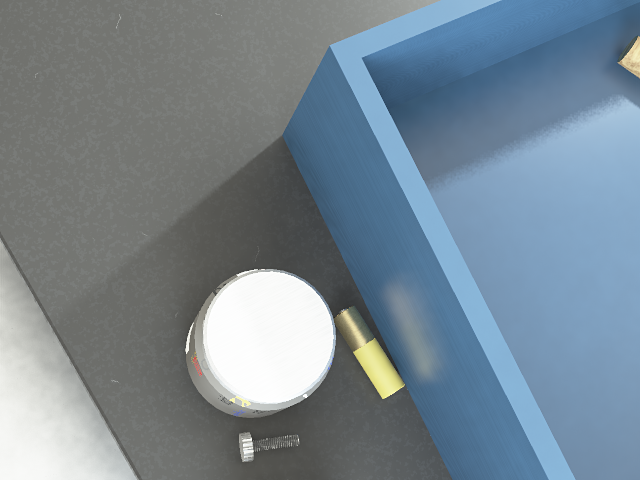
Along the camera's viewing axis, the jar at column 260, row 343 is 68.6 cm out.
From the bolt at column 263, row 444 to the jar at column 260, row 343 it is 10.1 cm.
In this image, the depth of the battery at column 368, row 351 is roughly 77.7 cm.
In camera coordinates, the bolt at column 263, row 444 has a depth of 75.5 cm.
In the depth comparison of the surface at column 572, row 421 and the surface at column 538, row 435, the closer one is the surface at column 538, row 435.
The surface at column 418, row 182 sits 64.7 cm from the camera.
